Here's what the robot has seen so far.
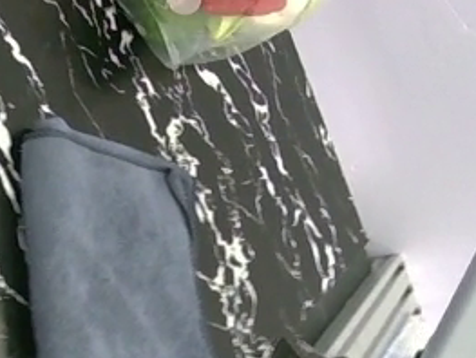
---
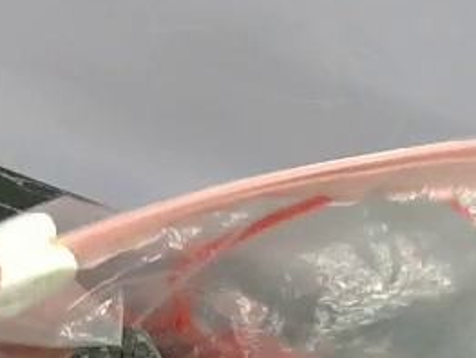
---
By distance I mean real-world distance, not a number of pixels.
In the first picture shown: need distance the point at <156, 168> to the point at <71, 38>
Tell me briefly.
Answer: Approximately 10.8cm.
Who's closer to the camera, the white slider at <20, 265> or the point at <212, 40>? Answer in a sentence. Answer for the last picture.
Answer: The white slider at <20, 265> is closer.
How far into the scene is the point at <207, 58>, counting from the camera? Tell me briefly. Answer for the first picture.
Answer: About 53.2cm.
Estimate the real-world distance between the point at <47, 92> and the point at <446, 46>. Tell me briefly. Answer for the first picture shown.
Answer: Looks like 45.8cm.
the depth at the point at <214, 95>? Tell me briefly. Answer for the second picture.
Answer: Somewhere near 64.9cm.
